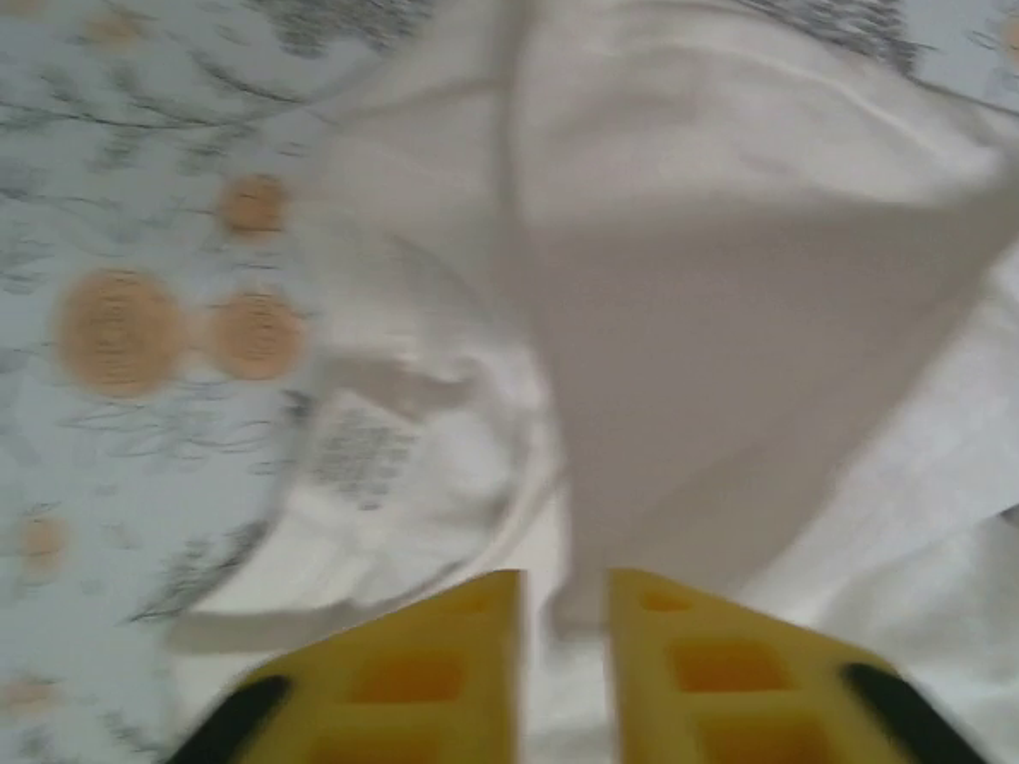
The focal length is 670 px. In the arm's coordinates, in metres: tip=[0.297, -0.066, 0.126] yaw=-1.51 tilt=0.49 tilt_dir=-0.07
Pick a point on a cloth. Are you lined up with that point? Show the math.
Cloth: pixel (800, 276)
Spot straight below the gripper: (539, 476)
Offset right in the picture ~ 0.083 m
Offset up in the picture ~ 0.060 m
Picture right, in the arm's axes = (cos(yaw), sin(yaw)) = (cos(-1.51), sin(-1.51)) = (0.061, -0.998)
Picture up, in the arm's axes = (-sin(yaw), cos(yaw)) = (0.998, 0.061)
Move = offset right * picture right + offset up * picture up = 0.083 * (0.061, -0.998) + 0.060 * (0.998, 0.061) = (0.065, -0.079) m
Goal = tip + move = (0.297, -0.066) + (0.065, -0.079) = (0.362, -0.145) m
Distance to move = sqrt(0.065**2 + (-0.079)**2) = 0.102 m
Lined up (within 0.02 m)? 0.102 >= 0.02, so no
